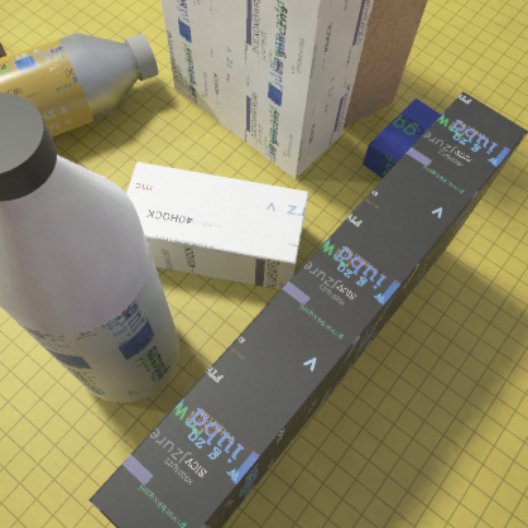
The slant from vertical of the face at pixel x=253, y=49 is 0°.
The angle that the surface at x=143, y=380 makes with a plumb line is 0°.
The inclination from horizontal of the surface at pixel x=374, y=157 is 89°.
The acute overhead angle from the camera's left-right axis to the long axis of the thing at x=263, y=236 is 11°.
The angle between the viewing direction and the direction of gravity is 26°.
